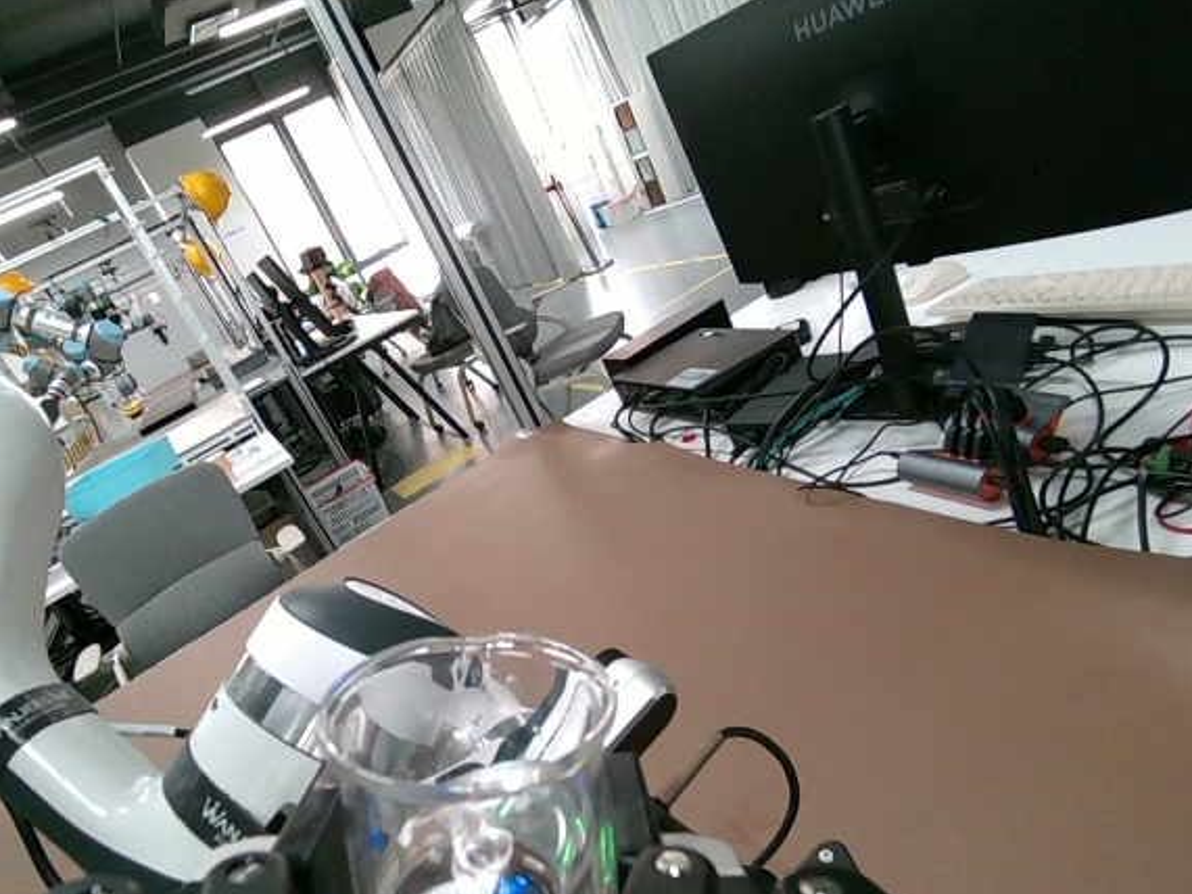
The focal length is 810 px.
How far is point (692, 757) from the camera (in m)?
0.575
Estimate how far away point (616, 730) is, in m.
0.319
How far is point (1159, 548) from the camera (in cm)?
56.2
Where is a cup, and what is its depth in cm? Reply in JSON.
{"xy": [460, 744], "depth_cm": 16.6}
